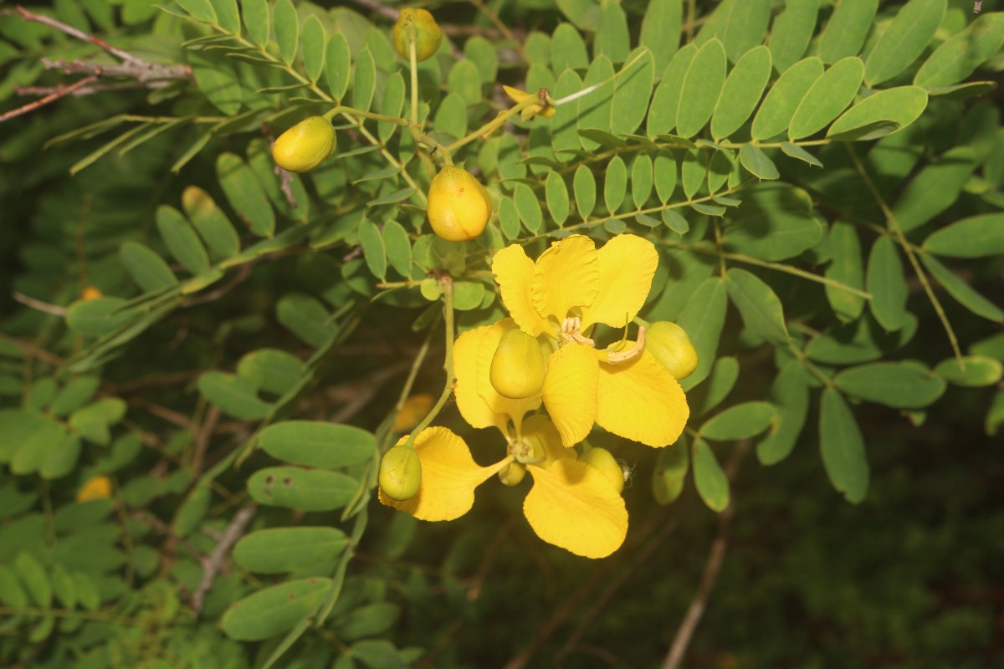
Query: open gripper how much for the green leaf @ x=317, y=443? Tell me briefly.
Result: roughly 0.010m
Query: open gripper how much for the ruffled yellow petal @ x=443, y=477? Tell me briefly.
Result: roughly 0.017m
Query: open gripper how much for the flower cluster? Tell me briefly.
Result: roughly 0.055m
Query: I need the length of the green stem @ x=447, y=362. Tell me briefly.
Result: I'd say 0.032m.
